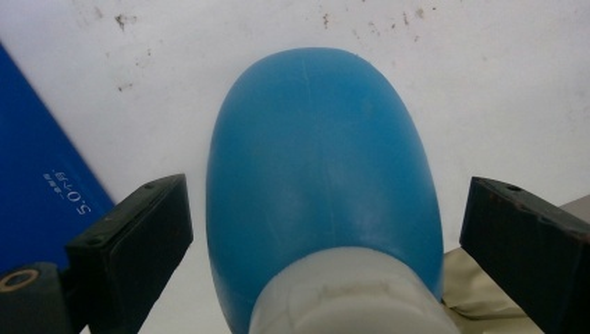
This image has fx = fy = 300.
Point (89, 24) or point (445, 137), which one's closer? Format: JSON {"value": "point (89, 24)"}
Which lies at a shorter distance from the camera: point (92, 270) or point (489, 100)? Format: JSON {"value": "point (92, 270)"}
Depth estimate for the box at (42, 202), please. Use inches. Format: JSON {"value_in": 8.3}
